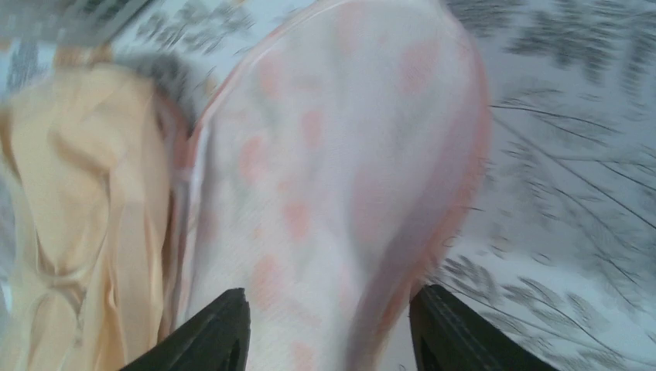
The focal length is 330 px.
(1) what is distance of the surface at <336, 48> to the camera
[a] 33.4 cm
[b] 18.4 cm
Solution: b
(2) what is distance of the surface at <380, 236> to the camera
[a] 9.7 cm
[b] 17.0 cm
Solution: b
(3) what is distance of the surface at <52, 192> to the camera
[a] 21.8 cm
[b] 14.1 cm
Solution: a
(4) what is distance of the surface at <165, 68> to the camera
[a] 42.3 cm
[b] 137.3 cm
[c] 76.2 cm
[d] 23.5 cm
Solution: d
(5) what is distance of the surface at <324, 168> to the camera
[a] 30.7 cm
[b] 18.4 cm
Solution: b
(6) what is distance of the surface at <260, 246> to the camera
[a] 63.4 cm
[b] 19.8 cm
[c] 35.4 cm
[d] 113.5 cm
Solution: b
